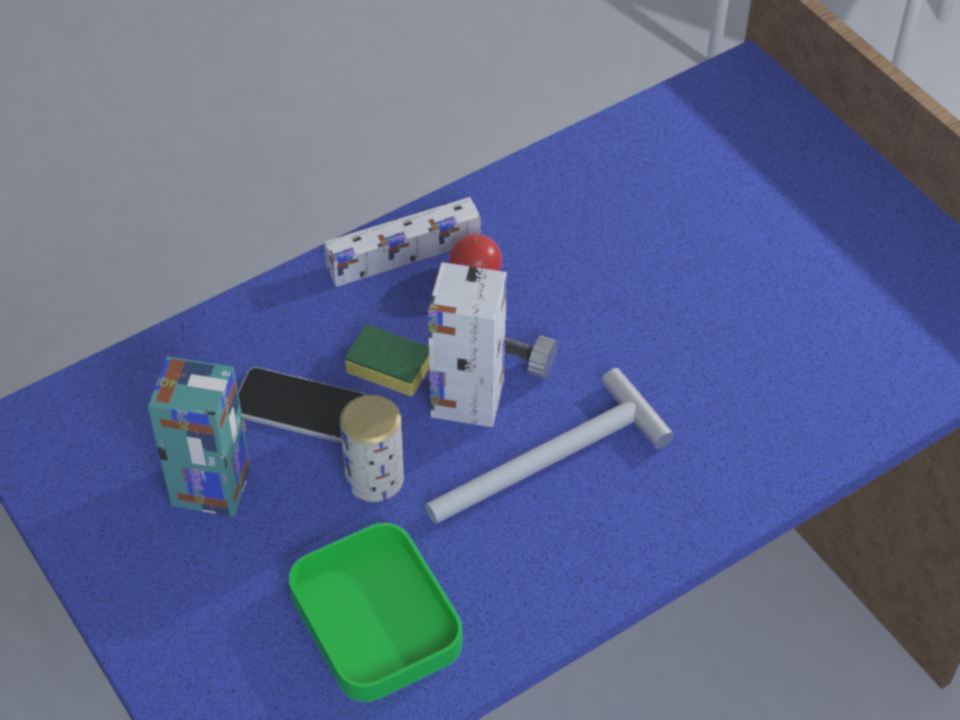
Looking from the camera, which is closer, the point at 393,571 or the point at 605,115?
the point at 393,571

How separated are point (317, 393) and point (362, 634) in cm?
32.7

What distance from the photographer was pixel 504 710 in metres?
2.850

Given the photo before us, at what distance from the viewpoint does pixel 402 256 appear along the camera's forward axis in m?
2.233

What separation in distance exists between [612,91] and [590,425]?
1.786 meters

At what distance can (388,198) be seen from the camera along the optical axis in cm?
353.6

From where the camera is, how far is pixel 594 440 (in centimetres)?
206.7

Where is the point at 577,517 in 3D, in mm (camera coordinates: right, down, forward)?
(110, 178, 2017)

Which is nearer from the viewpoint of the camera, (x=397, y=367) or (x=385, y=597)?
(x=385, y=597)

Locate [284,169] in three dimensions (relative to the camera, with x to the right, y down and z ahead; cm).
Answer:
(-39.2, -38.2, 358.4)

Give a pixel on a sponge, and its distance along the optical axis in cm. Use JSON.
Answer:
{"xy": [388, 359], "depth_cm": 211.7}

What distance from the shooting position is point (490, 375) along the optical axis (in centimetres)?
201.6

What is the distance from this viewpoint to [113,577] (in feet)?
6.451

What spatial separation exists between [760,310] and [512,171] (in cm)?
38.4

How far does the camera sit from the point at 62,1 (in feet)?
12.775

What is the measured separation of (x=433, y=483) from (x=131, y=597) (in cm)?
36.0

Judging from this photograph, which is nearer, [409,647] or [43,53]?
[409,647]

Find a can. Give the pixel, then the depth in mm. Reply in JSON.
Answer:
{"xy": [372, 448], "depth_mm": 1942}

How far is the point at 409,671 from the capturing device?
186.6 cm
